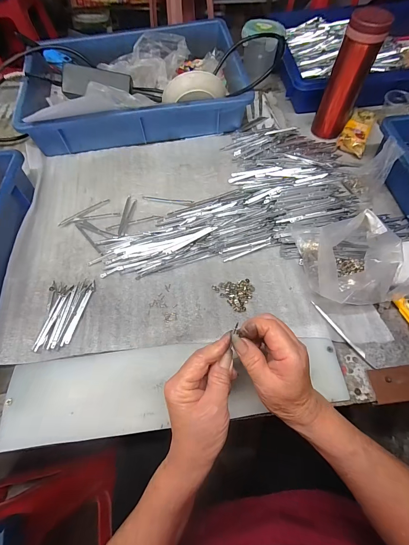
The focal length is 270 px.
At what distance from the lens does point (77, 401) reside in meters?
0.319

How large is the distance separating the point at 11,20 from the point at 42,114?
53.32 inches

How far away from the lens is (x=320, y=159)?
1.616 feet

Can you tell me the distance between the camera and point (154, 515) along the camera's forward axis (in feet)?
0.727

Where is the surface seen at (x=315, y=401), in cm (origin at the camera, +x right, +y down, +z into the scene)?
(10.8, 12.5, 26.2)

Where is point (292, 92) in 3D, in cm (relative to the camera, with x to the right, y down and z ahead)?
(18.7, -38.4, 57.4)

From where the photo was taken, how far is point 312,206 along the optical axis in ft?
1.399

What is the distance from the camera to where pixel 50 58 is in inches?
21.18

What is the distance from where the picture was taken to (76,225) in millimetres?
452

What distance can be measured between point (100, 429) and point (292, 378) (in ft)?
0.723

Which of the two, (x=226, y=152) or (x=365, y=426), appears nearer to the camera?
(x=226, y=152)

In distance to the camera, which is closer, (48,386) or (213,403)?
(213,403)

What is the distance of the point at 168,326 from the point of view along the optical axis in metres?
0.368

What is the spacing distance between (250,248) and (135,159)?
29.4cm

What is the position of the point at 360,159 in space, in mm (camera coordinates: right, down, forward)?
(296, -215, 512)

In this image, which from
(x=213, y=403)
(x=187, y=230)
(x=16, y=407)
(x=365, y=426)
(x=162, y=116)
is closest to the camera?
(x=213, y=403)

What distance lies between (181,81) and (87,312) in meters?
0.406

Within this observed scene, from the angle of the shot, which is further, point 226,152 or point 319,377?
point 226,152

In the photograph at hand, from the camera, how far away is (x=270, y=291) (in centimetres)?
38.8

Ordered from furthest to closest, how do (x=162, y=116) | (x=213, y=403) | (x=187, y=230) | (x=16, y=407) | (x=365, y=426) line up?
(x=365, y=426), (x=162, y=116), (x=187, y=230), (x=16, y=407), (x=213, y=403)

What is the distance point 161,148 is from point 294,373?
1.563 ft

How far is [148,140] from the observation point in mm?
527

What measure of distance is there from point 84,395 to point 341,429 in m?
0.281
